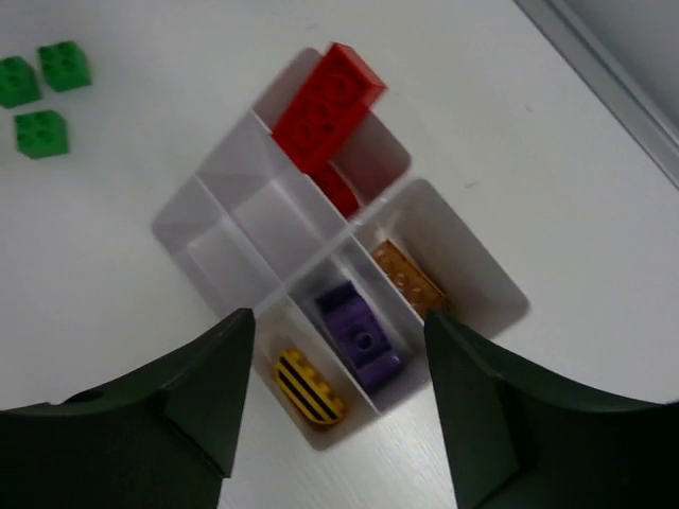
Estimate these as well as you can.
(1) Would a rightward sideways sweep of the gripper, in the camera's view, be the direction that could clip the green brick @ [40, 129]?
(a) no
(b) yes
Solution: a
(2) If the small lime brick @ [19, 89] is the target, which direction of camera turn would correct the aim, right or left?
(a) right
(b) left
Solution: b
